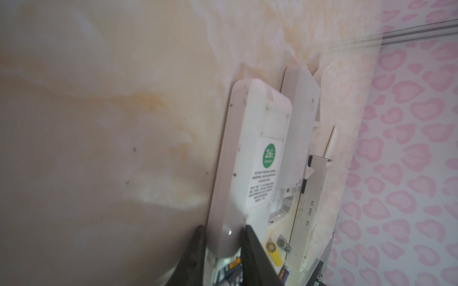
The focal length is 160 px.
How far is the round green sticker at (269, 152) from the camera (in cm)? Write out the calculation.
Physical size ≈ 1.4 cm
Opposite edges: (266, 167), (272, 143)
Size in the image = √((272 - 266)² + (167 - 143)²) = 25 px
Distance = focal length · physical size / size in the image = 160 · 1.4 / 25 = 9.0 cm
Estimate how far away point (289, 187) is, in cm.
13.6
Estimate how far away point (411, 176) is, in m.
0.545
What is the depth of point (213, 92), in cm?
8.4
